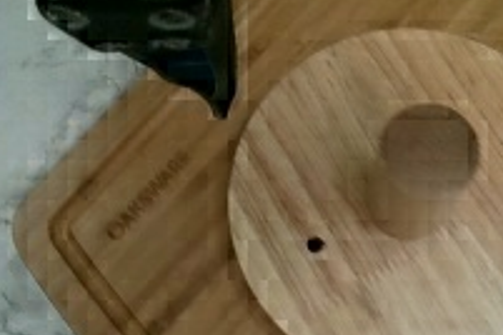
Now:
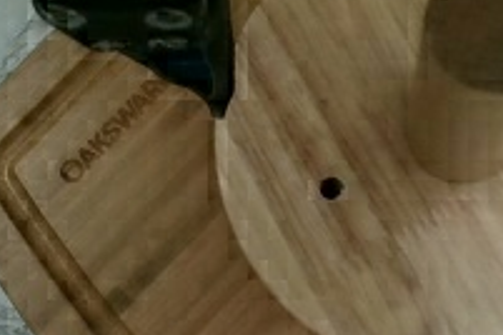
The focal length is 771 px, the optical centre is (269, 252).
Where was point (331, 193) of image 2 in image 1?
[315, 248]
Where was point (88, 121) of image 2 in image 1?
[127, 191]
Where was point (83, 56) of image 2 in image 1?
[120, 142]
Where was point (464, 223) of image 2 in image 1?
[410, 269]
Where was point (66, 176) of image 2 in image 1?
[111, 234]
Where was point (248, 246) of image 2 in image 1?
[256, 288]
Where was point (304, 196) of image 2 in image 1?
[295, 249]
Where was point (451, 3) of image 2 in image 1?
[396, 139]
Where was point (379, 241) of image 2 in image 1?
[350, 283]
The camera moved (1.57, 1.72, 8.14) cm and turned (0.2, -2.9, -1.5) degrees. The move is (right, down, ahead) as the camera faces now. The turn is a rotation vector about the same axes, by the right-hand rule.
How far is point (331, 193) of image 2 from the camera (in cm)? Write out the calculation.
In image 1: (315, 248)
Lens distortion: small
Corrected for the turn = (315, 248) rotated by (-0.2, 2.9, 1.5) degrees = (354, 252)
Shift in y = 252 − 193 = 59 px
Pixels from centre = 252 − 252 = 0 px
Depth = (focal length × move down − pixels from centre × move ahead) ÷ shift = (771 × 1.72 − 0 × 8.14) ÷ 59 = (1326.12 − 0) ÷ 59 = 1326.12 ÷ 59 = 22.5 cm
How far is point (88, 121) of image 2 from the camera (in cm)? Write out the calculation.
In image 1: (127, 191)
Lens distortion: small
Corrected for the turn = (127, 191) rotated by (-0.2, 2.9, 1.5) degrees = (169, 191)
Shift in x = 169 − 88 = 81 px
Pixels from centre = 169 − 269 = -100 px
Depth = (focal length × move right − pixels from centre × move ahead) ÷ shift = (771 × 1.57 − (-100) × 8.14) ÷ 81 = (1210.47 − (-814)) ÷ 81 = 2024.47 ÷ 81 = 25.0 cm
